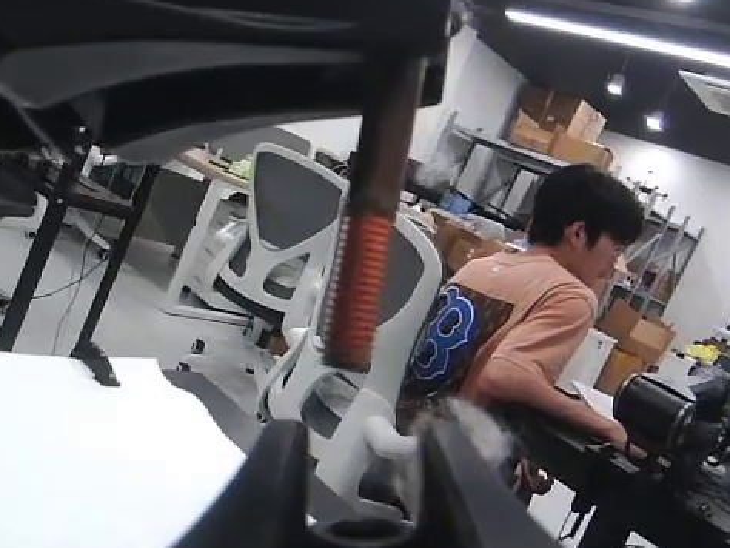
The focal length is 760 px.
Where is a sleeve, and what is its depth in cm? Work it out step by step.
Location: (539, 345)
Edges: (526, 317), (574, 349)
Apparent size = sqrt((574 - 526)^2 + (349 - 317)^2) = 58 px
True size ≈ 12.0 cm
Distance from the camera = focal length * true size / apparent size = 760 * 12.0 / 58 = 157.2 cm
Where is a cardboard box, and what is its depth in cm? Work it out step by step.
Location: (642, 337)
Edges: (624, 351), (644, 318)
Apparent size = sqrt((644 - 624)^2 + (351 - 318)^2) = 39 px
True size ≈ 34.2 cm
Distance from the camera = focal length * true size / apparent size = 760 * 34.2 / 39 = 666.5 cm
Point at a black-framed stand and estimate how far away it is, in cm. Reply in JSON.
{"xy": [63, 191], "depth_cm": 213.1}
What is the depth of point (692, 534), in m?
1.232
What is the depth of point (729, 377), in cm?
127.0
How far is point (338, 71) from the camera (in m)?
0.124
